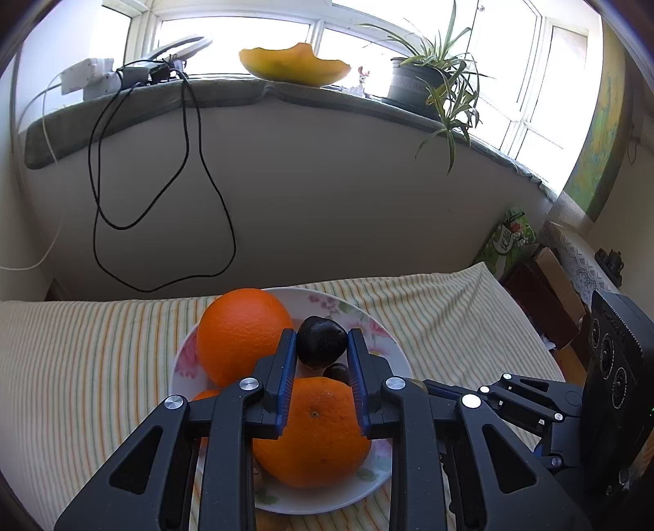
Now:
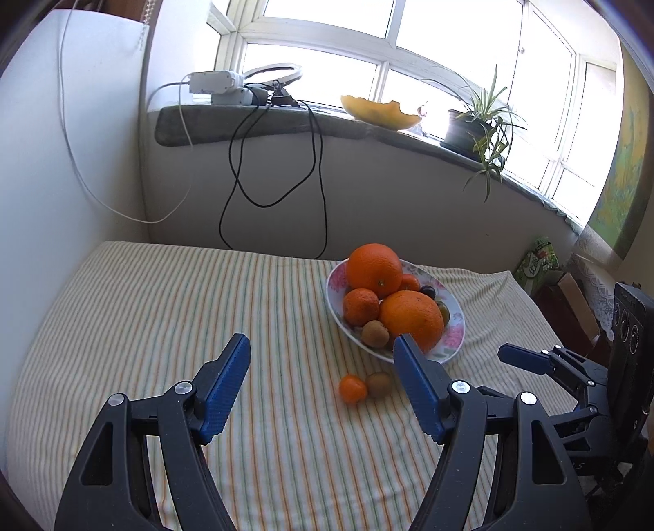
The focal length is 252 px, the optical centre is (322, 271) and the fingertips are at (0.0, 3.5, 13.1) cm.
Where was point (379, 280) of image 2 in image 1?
[241, 367]
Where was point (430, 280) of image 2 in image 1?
[359, 318]
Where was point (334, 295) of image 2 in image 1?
[190, 383]
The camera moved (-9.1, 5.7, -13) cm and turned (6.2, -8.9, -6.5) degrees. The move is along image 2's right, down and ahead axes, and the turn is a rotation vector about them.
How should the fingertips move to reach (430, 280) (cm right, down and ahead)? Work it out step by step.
In image 1: (359, 318)
Lens distortion: small
Without the rotation = (359, 318) rotated by (-6.2, 8.9, 6.5) degrees = (394, 356)
Parallax in y = 356 - 280 = 76 px
Pixels from centre = 356 - 271 = 85 px
Depth = (focal length * move down - pixels from centre * move ahead) / parallax = (252 * 5.7 - 85 * (-13)) / 76 = (1436.4 - (-1105)) / 76 = 2541.4 / 76 = 33.4 cm
Right of the camera ~ 15.3 cm
Down from the camera ~ 1.2 cm
From the fingertips = (right, down, depth) - fingertips = (15.3, 1.2, 33.4) - (0.0, 3.5, 13.1) = (15.3, -2.3, 20.3) cm
Would closing now pinch that exact spot? no
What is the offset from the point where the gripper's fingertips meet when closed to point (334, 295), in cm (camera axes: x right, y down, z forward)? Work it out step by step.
In image 1: (190, 383)
Lens distortion: too large to triangulate
Estimated depth ~ 27.1 cm
Right of the camera ~ 1.4 cm
Down from the camera ~ 2.7 cm
From the fingertips = (right, down, depth) - fingertips = (1.4, 2.7, 27.1) - (0.0, 3.5, 13.1) = (1.4, -0.8, 14.0) cm
Would closing now pinch that exact spot? no
